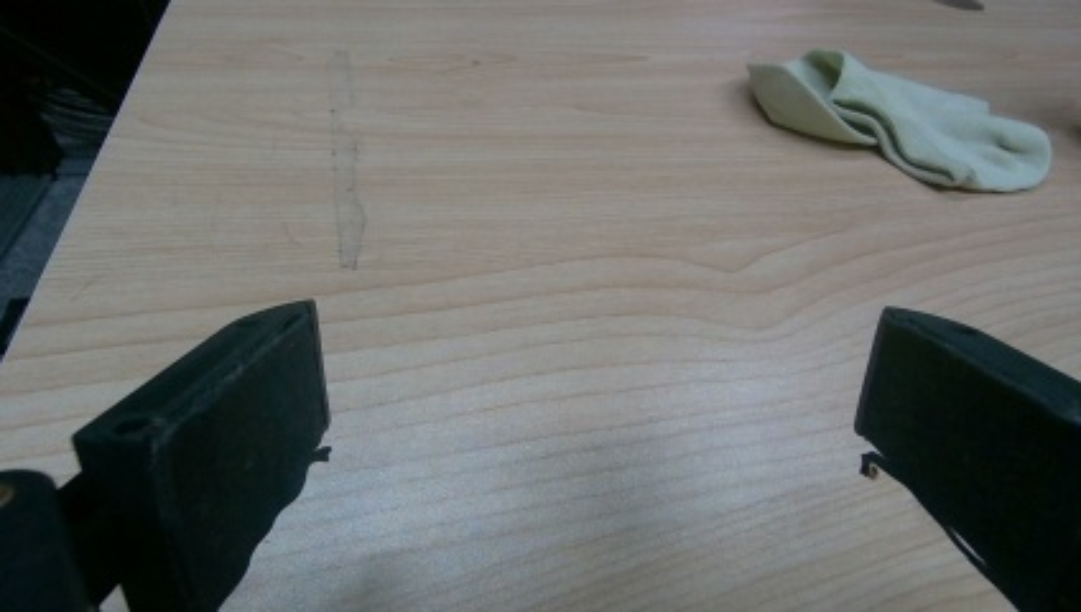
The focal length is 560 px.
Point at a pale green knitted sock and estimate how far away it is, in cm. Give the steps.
Pixel: (970, 149)
Edge pixels: (750, 69), (1043, 173)
Size in pixels = √((1043 − 750)² + (173 − 69)²) = 311 px
Real size ≈ 13.8 cm
Depth = focal length × real size / size in pixels = 560 × 13.8 / 311 = 24.8 cm
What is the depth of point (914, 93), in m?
0.274
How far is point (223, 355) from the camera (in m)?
0.068
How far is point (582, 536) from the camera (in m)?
0.119
